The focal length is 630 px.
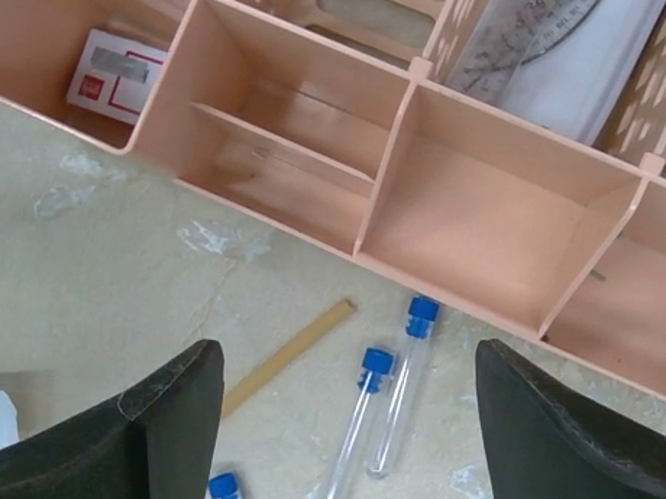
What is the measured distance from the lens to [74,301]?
308mm

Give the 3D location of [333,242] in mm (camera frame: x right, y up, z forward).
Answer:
(1, 3, 282)

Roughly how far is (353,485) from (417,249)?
0.11 meters

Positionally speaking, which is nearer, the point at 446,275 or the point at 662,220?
the point at 662,220

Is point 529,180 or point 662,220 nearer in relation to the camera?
point 662,220

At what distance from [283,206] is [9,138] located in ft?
0.48

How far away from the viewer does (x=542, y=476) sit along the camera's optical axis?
94mm

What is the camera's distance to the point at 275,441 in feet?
0.95

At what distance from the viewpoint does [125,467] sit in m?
0.09

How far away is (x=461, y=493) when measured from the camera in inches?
10.96

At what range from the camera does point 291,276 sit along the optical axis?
29.6 centimetres

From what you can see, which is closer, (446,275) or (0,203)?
(446,275)

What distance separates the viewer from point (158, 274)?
30.4cm

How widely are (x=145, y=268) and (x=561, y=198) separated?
192 millimetres

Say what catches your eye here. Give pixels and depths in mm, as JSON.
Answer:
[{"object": "peach divider", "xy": [482, 177], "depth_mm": 262}, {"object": "small red-and-white box", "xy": [113, 75], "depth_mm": 296}]

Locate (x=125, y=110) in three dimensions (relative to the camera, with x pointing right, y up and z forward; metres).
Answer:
(-0.094, 0.063, 0.294)

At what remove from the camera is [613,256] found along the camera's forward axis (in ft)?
0.91

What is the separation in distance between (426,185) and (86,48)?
17.0 cm
